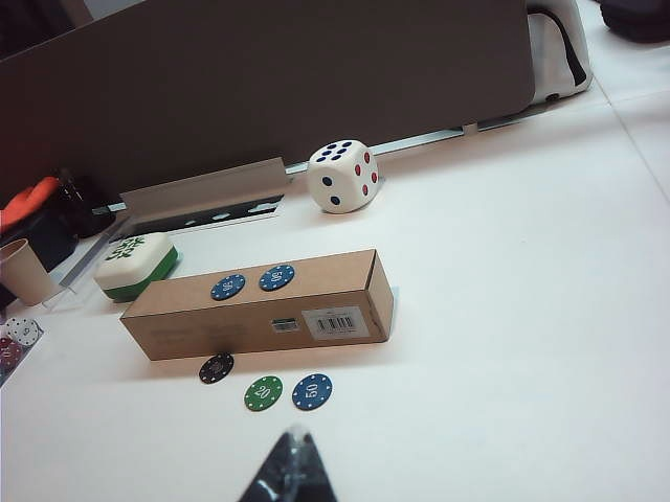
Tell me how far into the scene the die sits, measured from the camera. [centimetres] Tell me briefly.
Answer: 66.4 cm or so.
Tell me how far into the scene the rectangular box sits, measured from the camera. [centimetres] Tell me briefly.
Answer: 47.6 cm or so.
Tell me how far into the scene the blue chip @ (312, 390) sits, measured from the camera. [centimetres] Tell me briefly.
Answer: 44.0 cm or so.
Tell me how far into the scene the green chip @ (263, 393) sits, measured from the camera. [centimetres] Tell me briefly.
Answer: 45.9 cm or so.
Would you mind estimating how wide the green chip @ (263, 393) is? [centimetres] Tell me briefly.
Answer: Roughly 4.0 cm.
